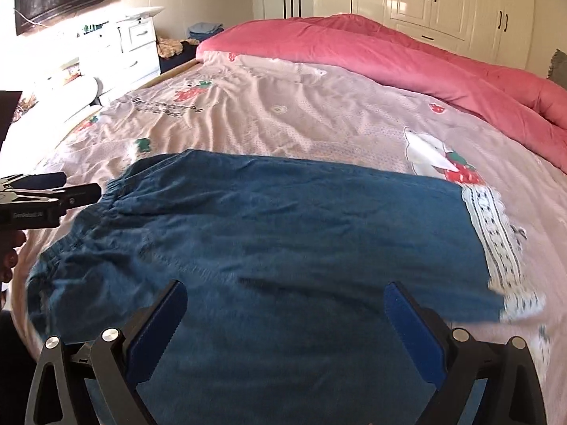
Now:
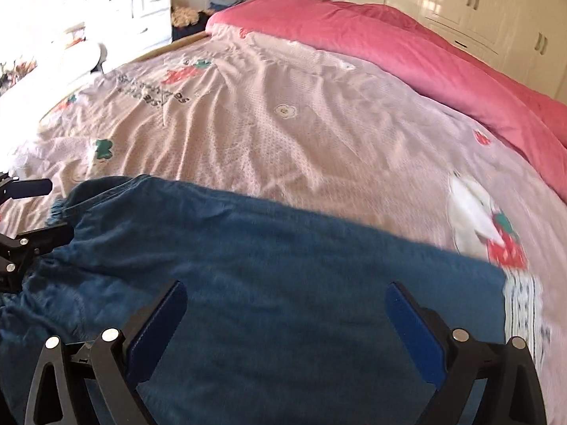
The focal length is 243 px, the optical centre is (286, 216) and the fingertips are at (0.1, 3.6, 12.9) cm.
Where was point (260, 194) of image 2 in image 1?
[271, 155]
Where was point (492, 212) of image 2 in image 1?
[445, 152]
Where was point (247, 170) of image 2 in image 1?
[259, 144]
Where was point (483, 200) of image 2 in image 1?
[436, 145]
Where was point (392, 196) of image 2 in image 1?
[362, 148]
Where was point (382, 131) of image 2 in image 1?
[351, 112]
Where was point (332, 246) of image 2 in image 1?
[324, 173]
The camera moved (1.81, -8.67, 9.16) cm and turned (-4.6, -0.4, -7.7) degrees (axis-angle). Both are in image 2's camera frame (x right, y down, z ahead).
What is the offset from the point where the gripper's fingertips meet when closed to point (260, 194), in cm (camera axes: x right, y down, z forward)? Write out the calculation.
In image 1: (271, 155)
Lens distortion: small
Corrected for the turn = (271, 155) rotated by (4.6, 0.4, 7.7) degrees = (282, 132)
Shift in y = 132 - 194 = -62 px
Pixels from centre = 132 - 216 = -84 px
Depth = (focal length * move down - pixels from centre * move ahead) / shift = (243 * (-8.67) - (-84) * 9.16) / (-62) = (-2106.81 - (-769.44)) / (-62) = -1337.37 / (-62) = 21.6 cm
Right of the camera = (x - centre x) * depth / focal length = (260 - 286) * 21.6 / 243 = -2.3 cm
Down from the camera = (y - centre y) * depth / focal length = (194 - 216) * 21.6 / 243 = -2.0 cm
Offset = (right, down, depth) - fingertips = (-2.3, -2.0, 21.6) - (0.1, 3.6, 12.9) = (-2.4, -5.6, 8.7) cm
Would the fingertips close on that exact spot? no
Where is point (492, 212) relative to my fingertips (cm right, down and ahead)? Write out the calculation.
In image 1: (445, 152)
Lens distortion: too large to triangulate
Depth by eye ~ 21.5 cm
Right of the camera ~ 25.0 cm
Down from the camera ~ -0.4 cm
Offset = (right, down, depth) - fingertips = (25.0, -0.4, 21.5) - (0.1, 3.6, 12.9) = (24.9, -4.0, 8.6) cm
Would the fingertips close on that exact spot? no
